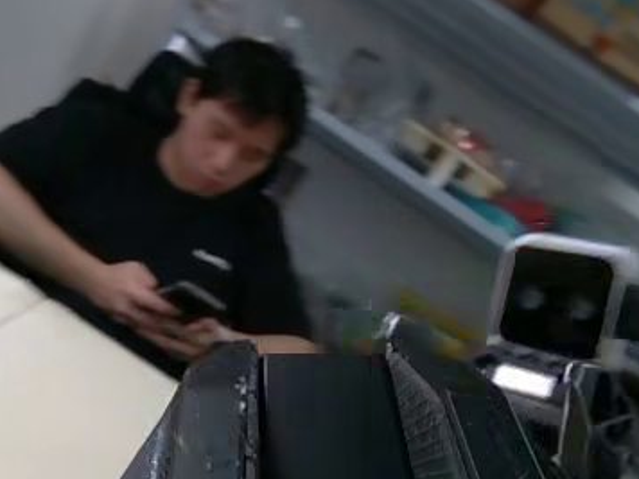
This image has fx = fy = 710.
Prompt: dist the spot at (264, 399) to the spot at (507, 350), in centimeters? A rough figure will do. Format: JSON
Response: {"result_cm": 19}

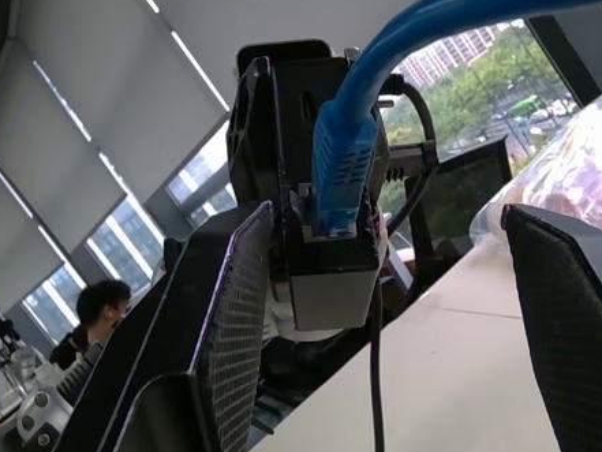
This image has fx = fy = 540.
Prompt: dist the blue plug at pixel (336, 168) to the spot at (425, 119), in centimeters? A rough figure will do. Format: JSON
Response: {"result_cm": 17}

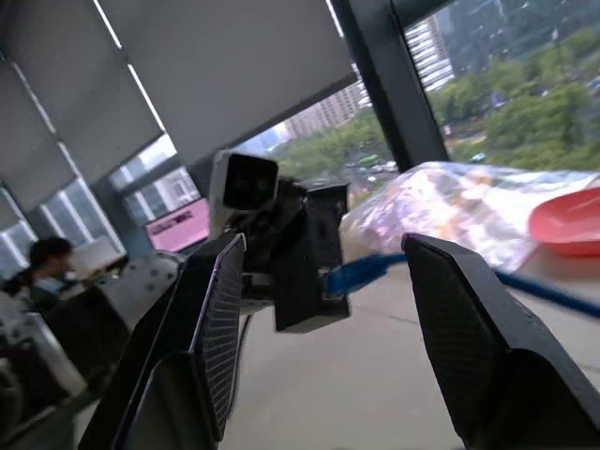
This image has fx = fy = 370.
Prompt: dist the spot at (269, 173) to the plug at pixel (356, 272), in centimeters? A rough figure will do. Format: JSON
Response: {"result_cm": 11}

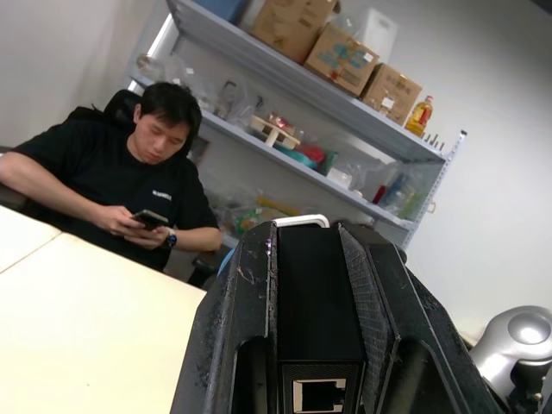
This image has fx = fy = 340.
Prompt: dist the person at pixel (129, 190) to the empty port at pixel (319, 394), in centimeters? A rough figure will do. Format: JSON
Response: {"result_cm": 105}

